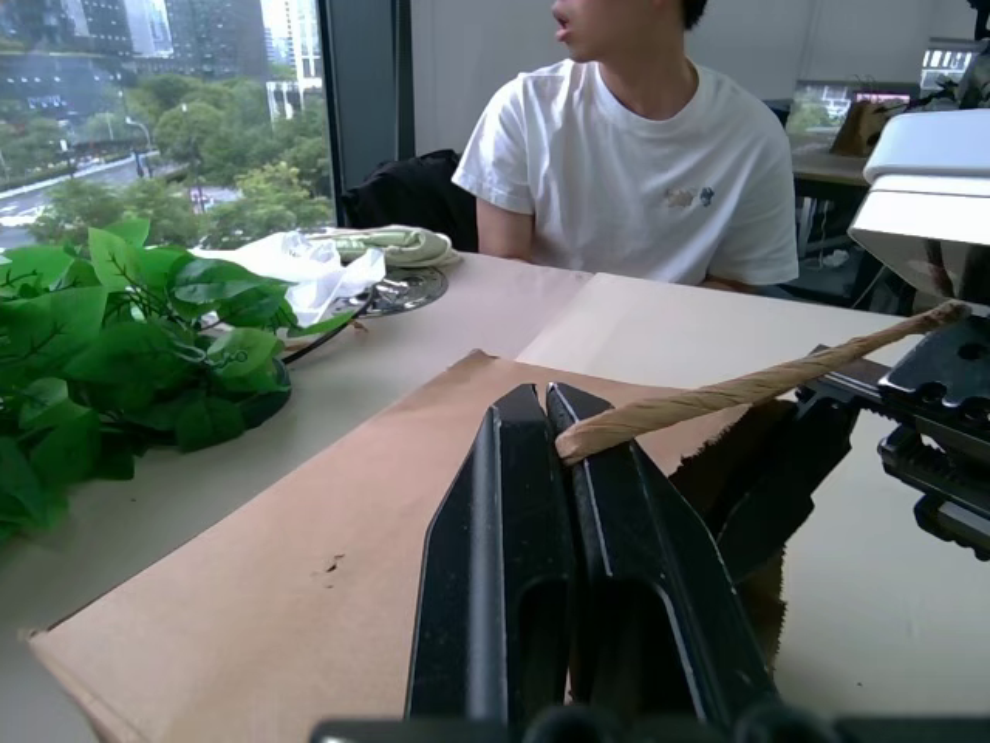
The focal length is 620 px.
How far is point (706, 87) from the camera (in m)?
0.84
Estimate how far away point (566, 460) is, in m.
0.07
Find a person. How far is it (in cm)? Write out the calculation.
Pixel: (634, 140)
Opposite edges: (467, 144), (788, 144)
Size in the image = 788 − 467 = 321 px
Real size ≈ 46.1 cm
Depth = focal length × real size ÷ size in the image = 620 × 46.1 ÷ 321 = 89.0 cm
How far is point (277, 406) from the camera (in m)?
0.45
